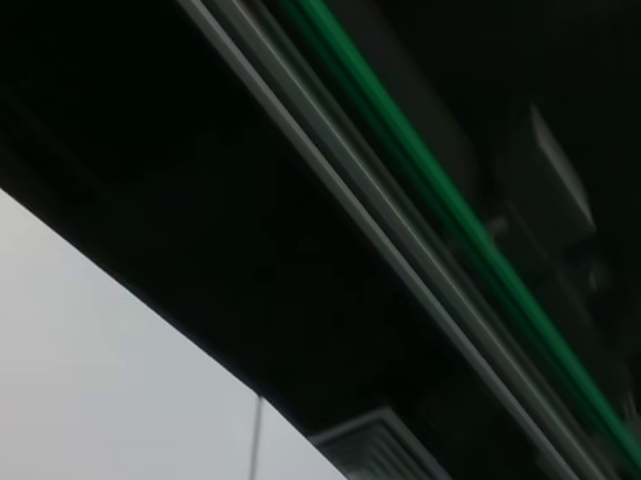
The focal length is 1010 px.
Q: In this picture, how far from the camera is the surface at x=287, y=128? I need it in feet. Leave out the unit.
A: 7.3
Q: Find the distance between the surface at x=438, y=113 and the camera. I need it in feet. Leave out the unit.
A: 8.1
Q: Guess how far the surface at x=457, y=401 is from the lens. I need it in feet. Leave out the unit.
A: 9.7
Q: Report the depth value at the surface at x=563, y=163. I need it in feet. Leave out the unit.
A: 8.6
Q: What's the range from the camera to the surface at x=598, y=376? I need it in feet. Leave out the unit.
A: 10.0
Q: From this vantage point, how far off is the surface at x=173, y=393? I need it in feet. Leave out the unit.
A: 2.9
